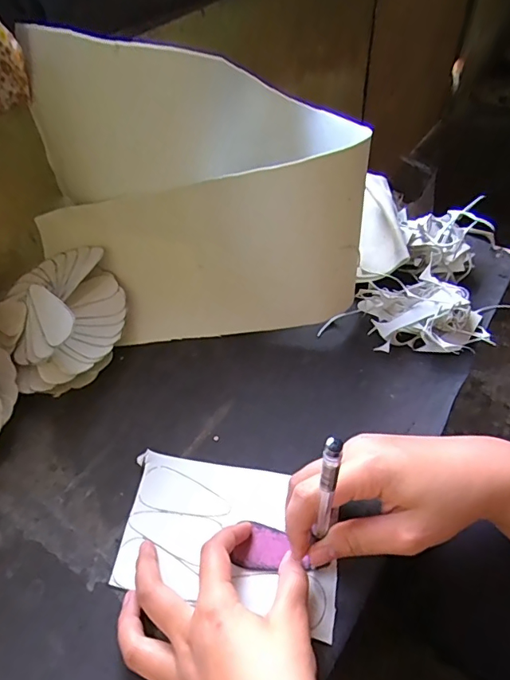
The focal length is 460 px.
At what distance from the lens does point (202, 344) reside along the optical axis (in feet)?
1.474

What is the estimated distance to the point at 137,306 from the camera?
453mm

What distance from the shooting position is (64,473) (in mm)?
367

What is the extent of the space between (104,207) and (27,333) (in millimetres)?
138

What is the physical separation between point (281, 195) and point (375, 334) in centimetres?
15.5

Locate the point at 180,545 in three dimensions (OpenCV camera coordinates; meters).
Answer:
(-0.052, 0.145, 0.323)

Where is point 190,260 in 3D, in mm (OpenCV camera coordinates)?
(-61, -75, 437)

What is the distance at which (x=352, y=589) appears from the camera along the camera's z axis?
0.977 feet

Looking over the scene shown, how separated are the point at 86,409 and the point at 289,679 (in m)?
0.265

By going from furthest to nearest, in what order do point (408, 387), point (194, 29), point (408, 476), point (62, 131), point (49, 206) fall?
1. point (194, 29)
2. point (49, 206)
3. point (62, 131)
4. point (408, 387)
5. point (408, 476)

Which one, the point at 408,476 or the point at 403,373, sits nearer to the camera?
the point at 408,476

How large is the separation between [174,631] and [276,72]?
879mm

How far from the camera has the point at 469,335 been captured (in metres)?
0.411

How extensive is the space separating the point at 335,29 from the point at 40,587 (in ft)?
3.065

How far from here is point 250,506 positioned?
0.338 metres

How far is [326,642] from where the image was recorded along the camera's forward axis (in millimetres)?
277

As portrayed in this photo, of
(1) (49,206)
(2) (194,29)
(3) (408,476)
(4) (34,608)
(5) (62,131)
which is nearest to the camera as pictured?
(3) (408,476)

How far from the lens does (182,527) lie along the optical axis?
0.331 m

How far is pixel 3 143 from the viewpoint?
0.444 meters

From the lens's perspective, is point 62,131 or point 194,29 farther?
point 194,29

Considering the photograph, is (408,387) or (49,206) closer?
(408,387)

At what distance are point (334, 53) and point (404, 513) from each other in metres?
0.870

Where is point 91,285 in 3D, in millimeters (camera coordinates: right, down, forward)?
(-162, -54, 454)
